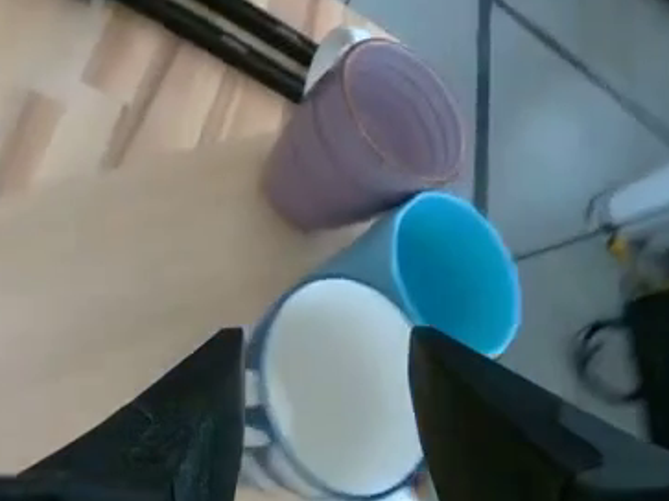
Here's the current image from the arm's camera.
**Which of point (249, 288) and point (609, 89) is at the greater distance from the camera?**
Point (609, 89) is farther.

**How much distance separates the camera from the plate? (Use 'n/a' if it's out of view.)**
n/a

